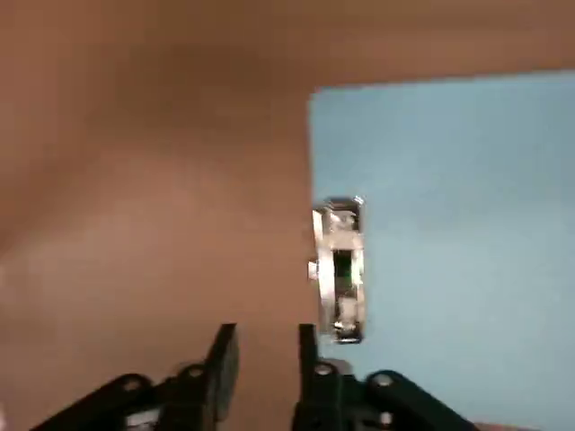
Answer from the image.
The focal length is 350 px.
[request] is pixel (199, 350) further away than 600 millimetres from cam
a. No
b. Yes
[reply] a
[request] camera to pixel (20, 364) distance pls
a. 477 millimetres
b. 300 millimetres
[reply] b
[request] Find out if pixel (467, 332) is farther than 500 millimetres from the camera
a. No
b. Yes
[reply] a
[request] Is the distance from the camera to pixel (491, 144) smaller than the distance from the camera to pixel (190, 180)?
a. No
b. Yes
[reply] b
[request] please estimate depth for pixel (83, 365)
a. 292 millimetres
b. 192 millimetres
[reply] a
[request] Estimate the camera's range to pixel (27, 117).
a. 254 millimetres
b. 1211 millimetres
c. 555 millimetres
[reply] a
